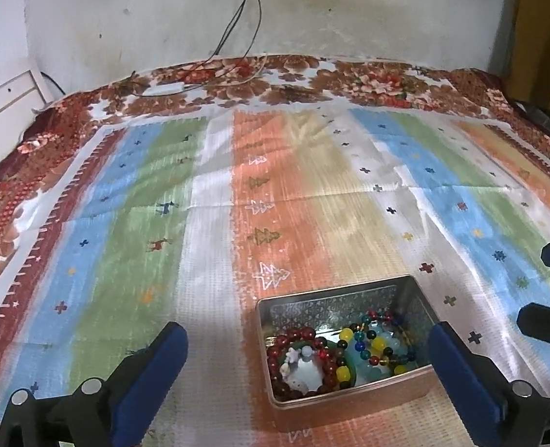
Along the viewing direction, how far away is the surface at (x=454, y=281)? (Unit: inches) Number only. 12.0
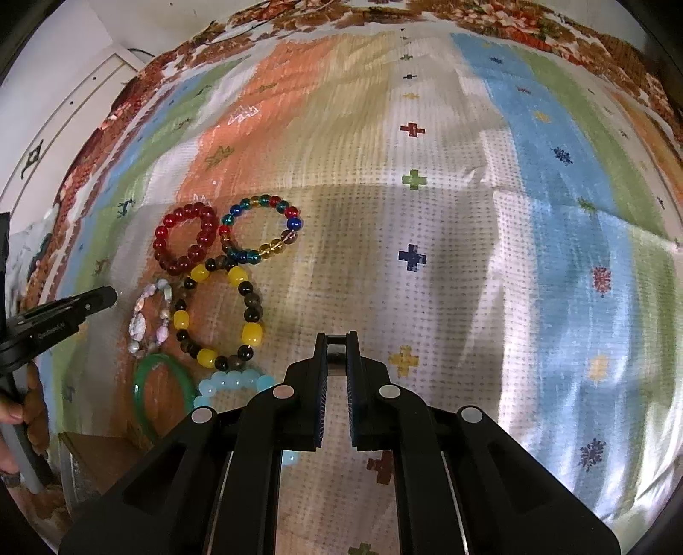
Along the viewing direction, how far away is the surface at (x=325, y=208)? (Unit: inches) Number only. 6.7
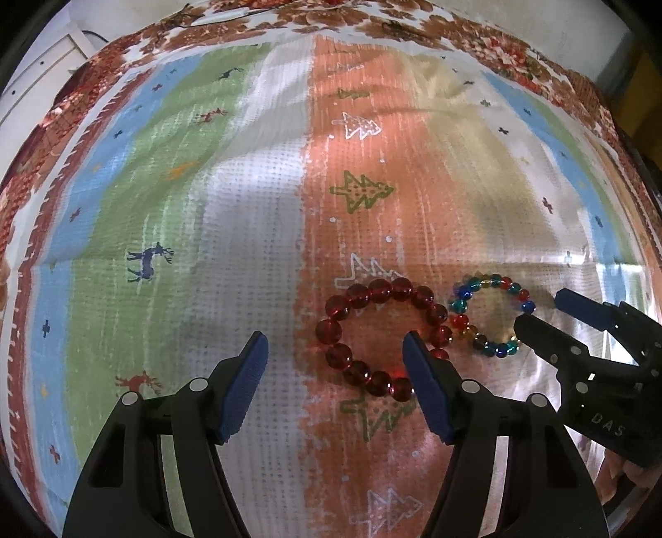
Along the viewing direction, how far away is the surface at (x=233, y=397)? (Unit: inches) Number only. 2.9
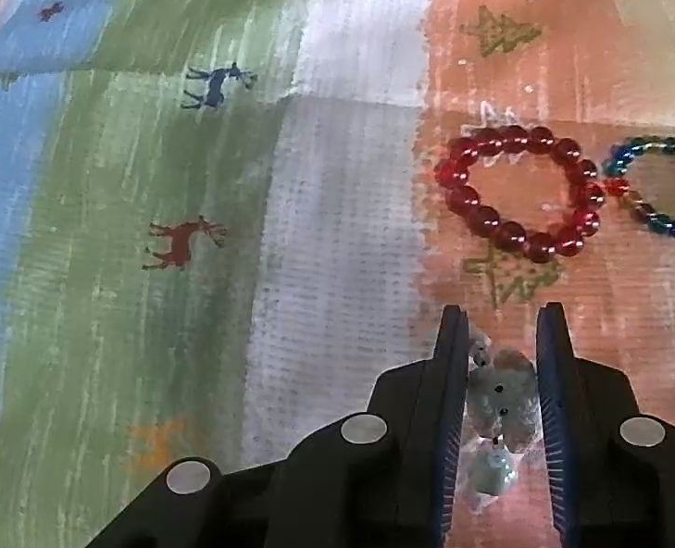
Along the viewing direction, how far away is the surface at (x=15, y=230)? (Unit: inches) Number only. 9.5
